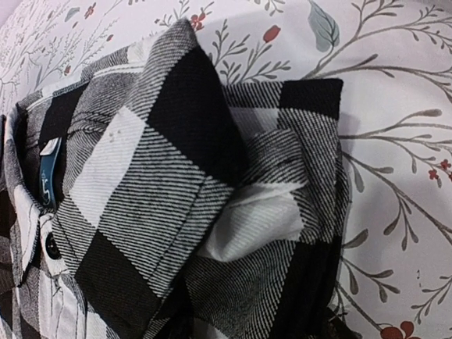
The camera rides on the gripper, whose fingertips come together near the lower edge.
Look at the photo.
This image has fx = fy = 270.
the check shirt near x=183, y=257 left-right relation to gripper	Left
